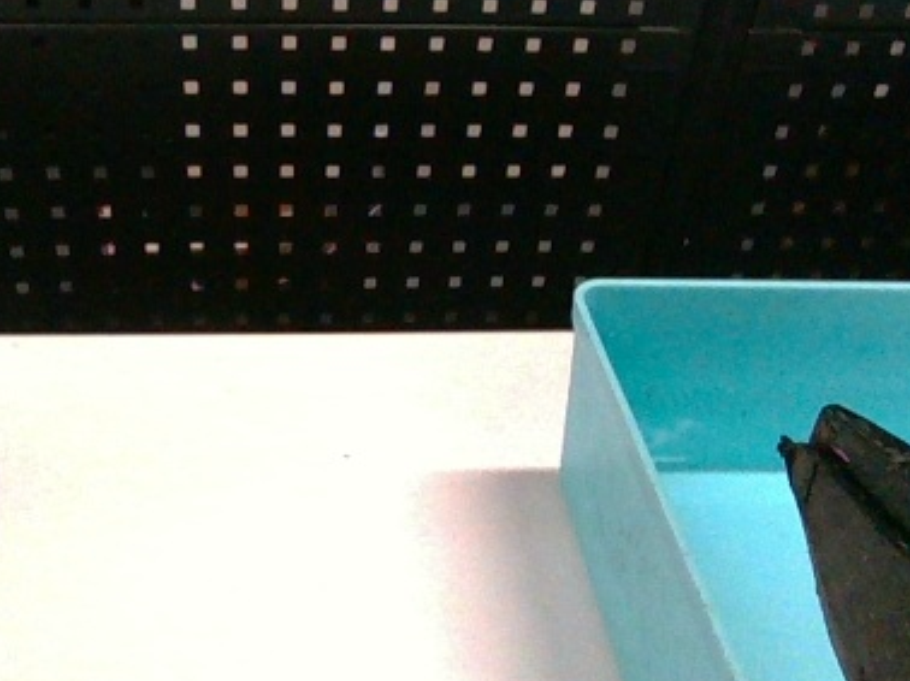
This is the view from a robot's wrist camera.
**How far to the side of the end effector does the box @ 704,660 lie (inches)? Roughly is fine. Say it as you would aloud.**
Right: four inches.

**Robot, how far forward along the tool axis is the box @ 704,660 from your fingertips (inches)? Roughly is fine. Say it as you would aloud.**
Three inches.

